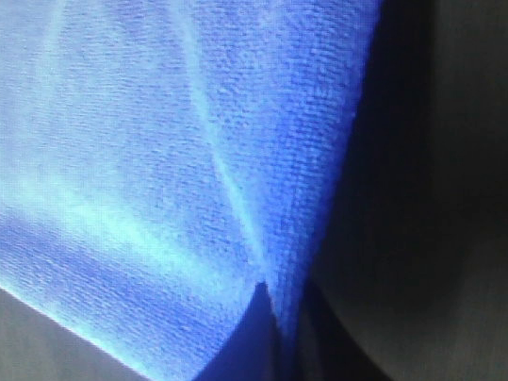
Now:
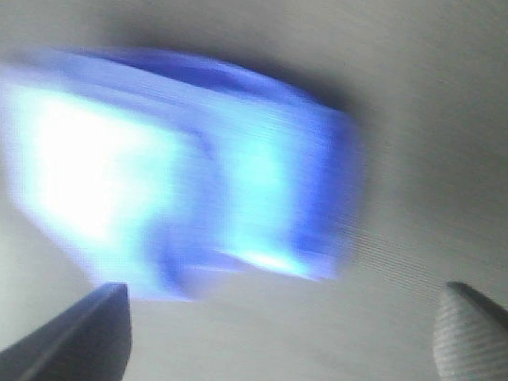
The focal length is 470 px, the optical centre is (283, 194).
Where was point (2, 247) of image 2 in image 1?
out of view
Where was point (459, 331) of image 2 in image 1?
moved
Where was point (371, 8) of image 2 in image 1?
out of view
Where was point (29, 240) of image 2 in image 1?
out of view
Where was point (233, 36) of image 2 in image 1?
out of view
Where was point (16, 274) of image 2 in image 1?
out of view
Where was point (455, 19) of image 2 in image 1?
out of view
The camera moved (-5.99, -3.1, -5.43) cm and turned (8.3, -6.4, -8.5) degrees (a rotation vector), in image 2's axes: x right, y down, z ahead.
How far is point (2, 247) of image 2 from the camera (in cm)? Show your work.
In image 1: out of view, so can't triangulate
Estimated depth ~ 46.4 cm
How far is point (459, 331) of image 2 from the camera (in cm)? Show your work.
In image 1: it moved, so can't triangulate
Estimated depth ~ 10.8 cm
